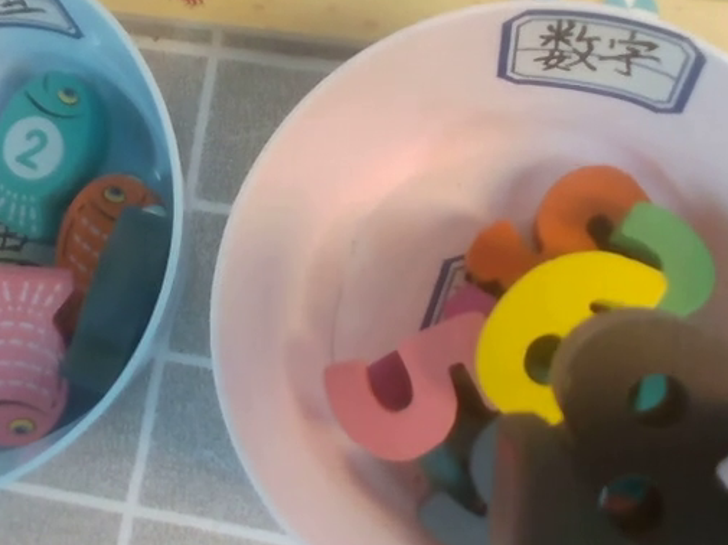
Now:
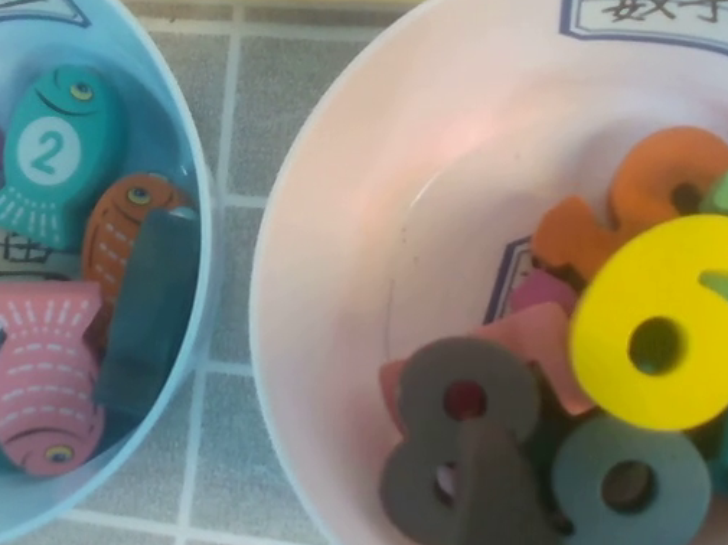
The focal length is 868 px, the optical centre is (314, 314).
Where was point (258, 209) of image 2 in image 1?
[223, 215]
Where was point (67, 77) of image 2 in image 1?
[55, 82]
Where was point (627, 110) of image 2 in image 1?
[554, 149]
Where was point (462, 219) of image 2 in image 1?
[405, 236]
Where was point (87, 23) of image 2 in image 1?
[79, 35]
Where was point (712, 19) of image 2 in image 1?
[627, 73]
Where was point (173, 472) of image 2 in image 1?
[126, 453]
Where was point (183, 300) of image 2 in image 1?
[150, 288]
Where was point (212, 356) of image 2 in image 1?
[171, 347]
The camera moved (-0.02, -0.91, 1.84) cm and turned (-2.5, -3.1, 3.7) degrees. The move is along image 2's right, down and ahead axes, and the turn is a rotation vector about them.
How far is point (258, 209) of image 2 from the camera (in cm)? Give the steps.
In image 1: (223, 215)
Lens distortion: small
Corrected for the turn = (223, 215) rotated by (2.5, 3.1, -3.7) degrees = (262, 182)
Parallax in y = 182 - 209 = -27 px
Pixels from centre = 182 - 314 = -132 px
Depth = (focal length * move down - pixels from centre * move ahead) / parallax = (868 * (-0.91) - (-132) * 1.84) / (-27) = (-789.88 - (-242.88)) / (-27) = -547 / (-27) = 20.3 cm
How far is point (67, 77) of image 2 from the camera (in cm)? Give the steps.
In image 1: (55, 82)
Lens distortion: small
Corrected for the turn = (55, 82) rotated by (2.5, 3.1, -3.7) degrees = (87, 61)
Parallax in x = 87 - 67 = 20 px
Pixels from centre = 87 - 314 = -227 px
Depth = (focal length * move right - pixels from centre * move ahead) / parallax = (868 * (-0.02) - (-227) * 1.84) / 20 = (-17.36 - (-417.68)) / 20 = 400.32 / 20 = 20.0 cm
